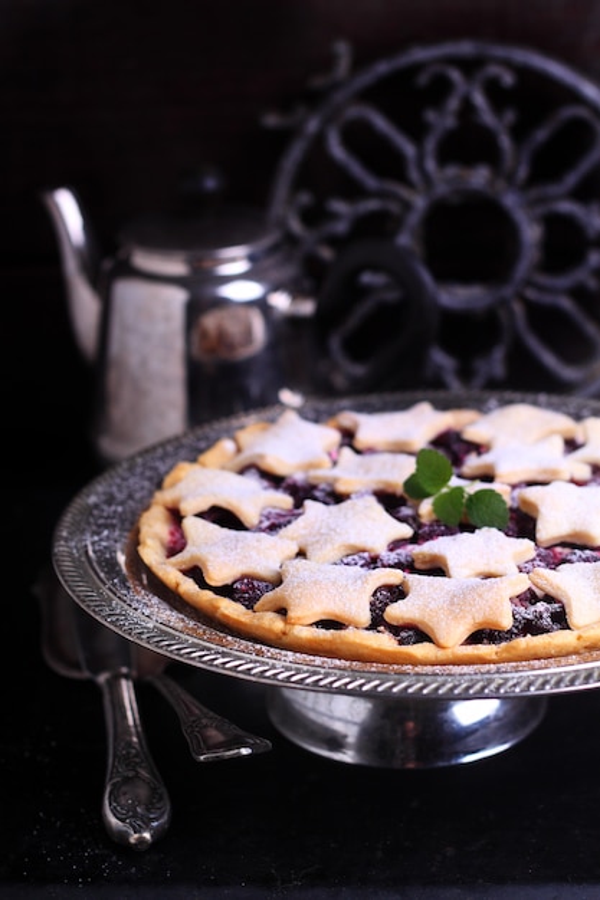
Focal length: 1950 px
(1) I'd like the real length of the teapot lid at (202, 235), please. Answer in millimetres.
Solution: 100
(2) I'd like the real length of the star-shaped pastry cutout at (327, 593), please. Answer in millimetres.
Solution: 67
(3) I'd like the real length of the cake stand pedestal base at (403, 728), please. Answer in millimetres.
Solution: 129
